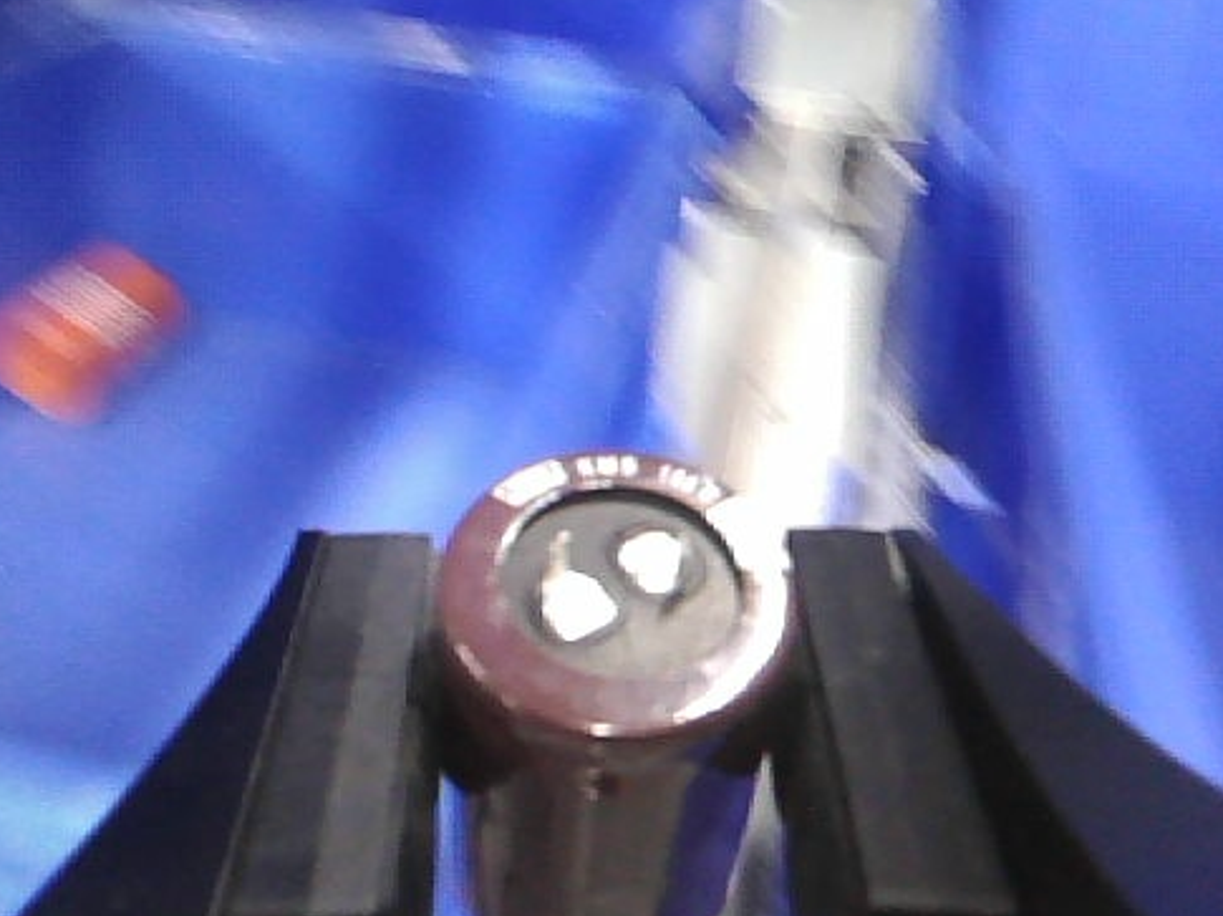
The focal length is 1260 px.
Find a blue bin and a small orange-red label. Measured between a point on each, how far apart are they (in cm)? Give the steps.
Blue bin: at (180, 473), depth ≈ 55.6 cm
Small orange-red label: at (79, 329), depth ≈ 59.5 cm
Gap across the image ≈ 8.6 cm
Depth gap = 59.5 - 55.6 = 3.9 cm
Total distance = sqrt(gap across the image^2 + depth gap^2) = sqrt(8.6^2 + 3.9^2) = 9.4 cm
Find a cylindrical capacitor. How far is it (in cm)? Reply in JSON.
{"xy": [611, 604], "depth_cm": 10.0}
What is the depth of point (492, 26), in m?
1.083
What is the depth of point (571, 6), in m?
1.097
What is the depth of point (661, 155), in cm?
57.1
